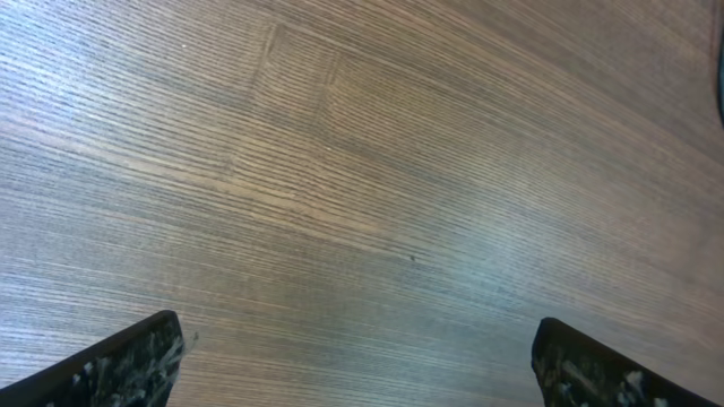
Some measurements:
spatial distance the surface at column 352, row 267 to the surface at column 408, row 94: 109mm
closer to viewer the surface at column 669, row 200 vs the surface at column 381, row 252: the surface at column 381, row 252
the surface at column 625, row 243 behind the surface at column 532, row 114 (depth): 41mm
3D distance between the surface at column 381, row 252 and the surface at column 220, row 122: 119mm
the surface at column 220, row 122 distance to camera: 191mm
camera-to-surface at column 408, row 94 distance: 218mm
